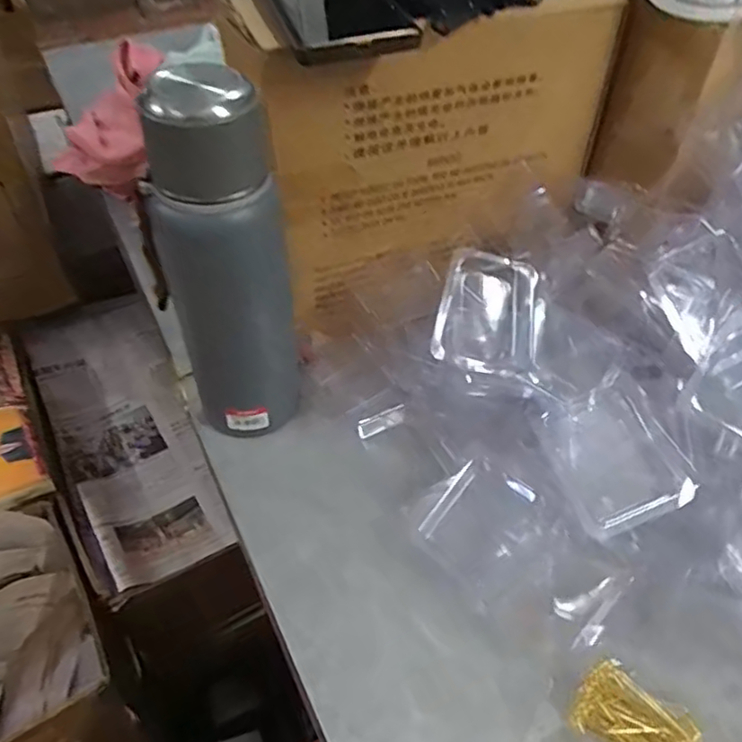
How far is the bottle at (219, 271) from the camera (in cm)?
43.5
